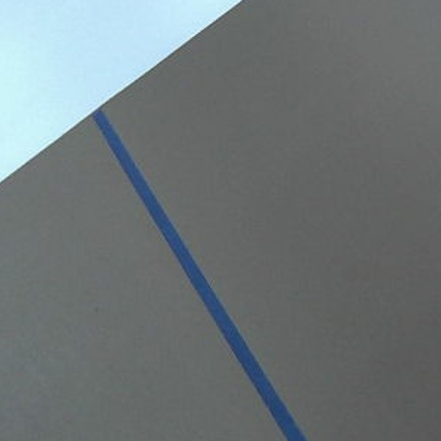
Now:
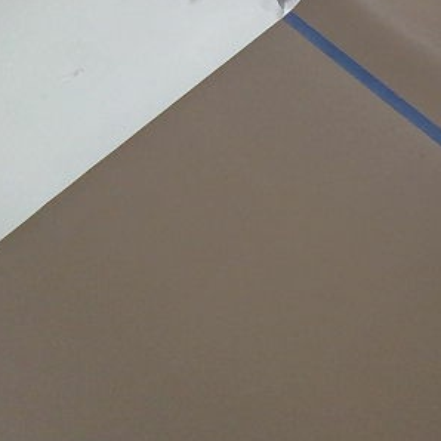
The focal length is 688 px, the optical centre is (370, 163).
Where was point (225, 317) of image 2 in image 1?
[403, 80]
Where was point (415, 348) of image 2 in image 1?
out of view
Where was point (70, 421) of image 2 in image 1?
[278, 151]
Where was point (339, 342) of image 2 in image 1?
out of view
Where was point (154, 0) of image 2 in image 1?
out of view
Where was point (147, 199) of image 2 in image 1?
out of view
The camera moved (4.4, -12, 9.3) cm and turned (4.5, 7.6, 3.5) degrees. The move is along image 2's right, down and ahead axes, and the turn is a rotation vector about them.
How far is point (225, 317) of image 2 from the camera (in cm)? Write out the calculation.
Same point in image 1: (403, 80)
Lens distortion: small
With the camera's turn undone = (403, 80) rotated by (-4.5, -7.6, -3.5) degrees = (308, 135)
Parallax in y = 135 − 317 = -182 px
Pixels from centre = 135 − 163 = -28 px
Depth = (focal length × move down − pixels from centre × move ahead) ÷ parallax = (688 × (-12) − (-28) × 9.3) ÷ (-182) = (-8256 − (-260.4)) ÷ (-182) = -7995.6 ÷ (-182) = 43.9 cm
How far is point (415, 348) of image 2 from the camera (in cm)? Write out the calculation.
Same point in image 1: out of view, so can't triangulate
Depth by eye ≈ 41.7 cm
